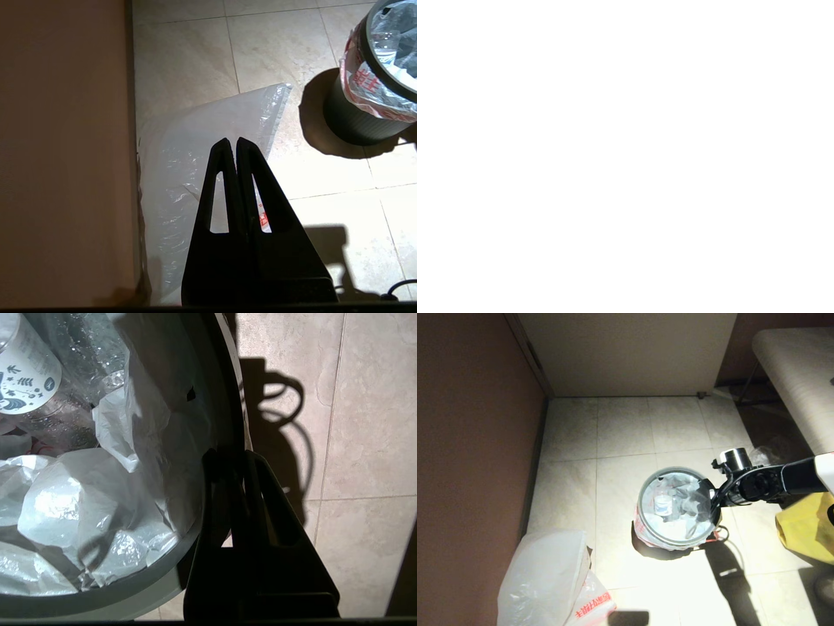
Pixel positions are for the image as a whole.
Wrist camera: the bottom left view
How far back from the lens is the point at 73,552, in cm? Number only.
18
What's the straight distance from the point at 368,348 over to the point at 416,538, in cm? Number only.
37
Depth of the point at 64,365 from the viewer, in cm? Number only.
21
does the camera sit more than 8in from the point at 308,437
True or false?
True.
